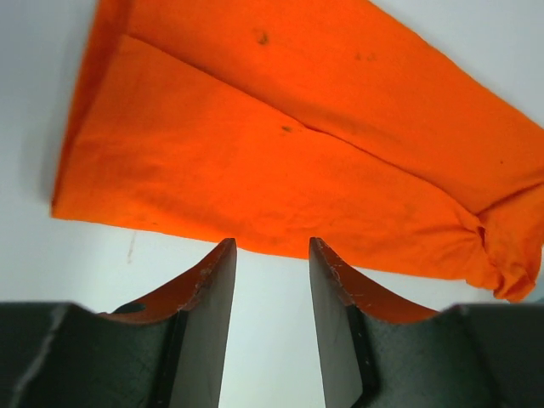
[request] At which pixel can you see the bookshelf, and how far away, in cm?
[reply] I don't see any bookshelf in this image.
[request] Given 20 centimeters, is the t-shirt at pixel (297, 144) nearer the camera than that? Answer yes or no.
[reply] No.
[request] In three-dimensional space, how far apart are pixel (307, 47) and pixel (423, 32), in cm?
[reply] 10.8 centimeters
